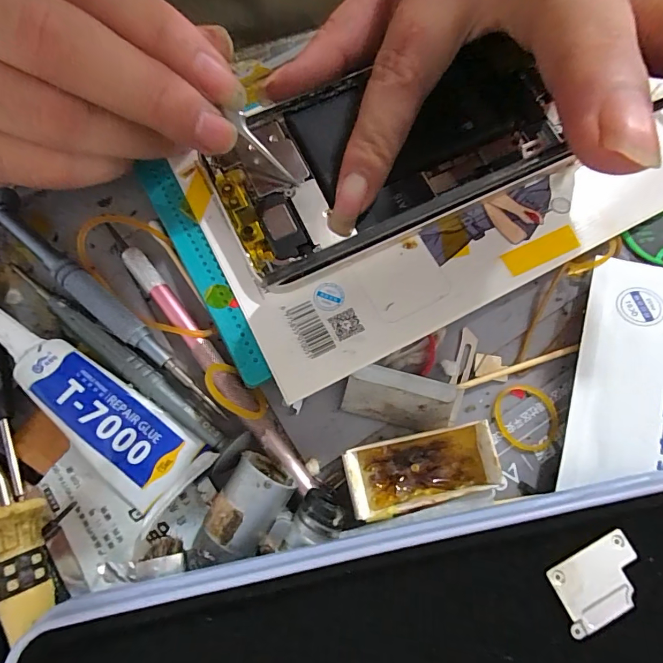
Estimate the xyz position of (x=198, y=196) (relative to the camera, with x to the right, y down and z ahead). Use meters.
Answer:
(-0.053, -0.054, 0.167)

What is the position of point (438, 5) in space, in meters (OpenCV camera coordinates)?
(0.033, -0.102, 0.130)

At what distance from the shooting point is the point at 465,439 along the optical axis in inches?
5.50

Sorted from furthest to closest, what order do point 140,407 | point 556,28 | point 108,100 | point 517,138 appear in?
point 517,138
point 140,407
point 108,100
point 556,28

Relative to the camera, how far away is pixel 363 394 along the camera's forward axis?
150mm

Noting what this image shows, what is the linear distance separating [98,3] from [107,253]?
0.084m

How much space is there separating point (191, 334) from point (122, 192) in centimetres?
7.2

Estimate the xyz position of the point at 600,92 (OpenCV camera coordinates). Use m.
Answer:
(0.052, -0.046, 0.081)

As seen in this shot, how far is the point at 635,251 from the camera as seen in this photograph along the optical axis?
167mm

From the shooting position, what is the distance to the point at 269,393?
0.153m

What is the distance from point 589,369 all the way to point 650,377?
19mm

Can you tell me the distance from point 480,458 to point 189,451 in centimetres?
9.8

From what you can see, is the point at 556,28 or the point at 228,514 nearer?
the point at 556,28

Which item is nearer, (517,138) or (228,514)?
(228,514)

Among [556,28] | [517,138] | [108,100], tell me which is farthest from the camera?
[517,138]

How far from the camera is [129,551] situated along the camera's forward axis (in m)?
0.133

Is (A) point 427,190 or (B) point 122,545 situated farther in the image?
(A) point 427,190

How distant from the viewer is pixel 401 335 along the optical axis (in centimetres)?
15.1

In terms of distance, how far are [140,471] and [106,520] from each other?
0.018 meters

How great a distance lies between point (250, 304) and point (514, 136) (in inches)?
4.95

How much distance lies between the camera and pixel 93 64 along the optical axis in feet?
0.378

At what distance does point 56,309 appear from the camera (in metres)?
0.155

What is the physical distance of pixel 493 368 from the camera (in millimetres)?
155
